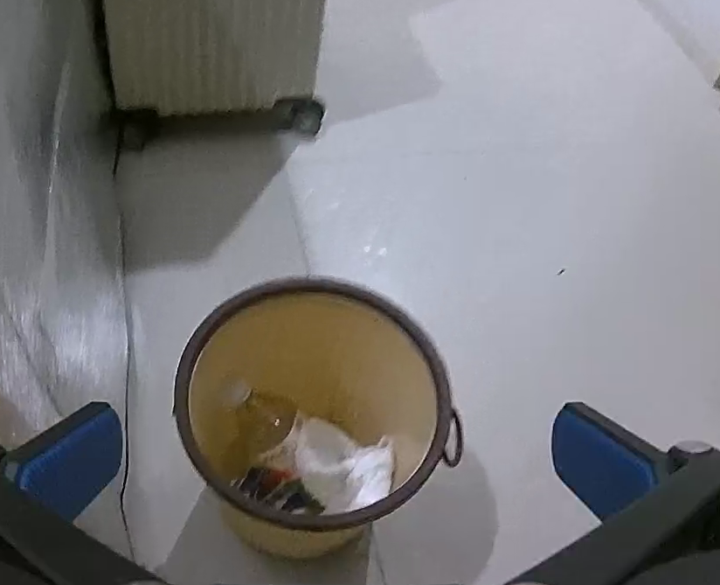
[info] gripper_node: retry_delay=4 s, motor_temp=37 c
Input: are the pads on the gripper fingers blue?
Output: yes, they're blue
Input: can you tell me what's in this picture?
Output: a yellowish bin with a dark rim and some trash inside stands on a pale floor between two blue-padded gripper fingers, with a ribbed object on wheels behind it.
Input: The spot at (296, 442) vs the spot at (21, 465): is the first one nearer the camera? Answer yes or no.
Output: No.
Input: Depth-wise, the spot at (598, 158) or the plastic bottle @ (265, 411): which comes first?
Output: the plastic bottle @ (265, 411)
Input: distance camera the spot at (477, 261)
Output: About 1031 mm from the camera.
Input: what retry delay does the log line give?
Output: 4 s
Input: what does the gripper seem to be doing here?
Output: it looks like it's reaching for the bin or dropping trash into it.
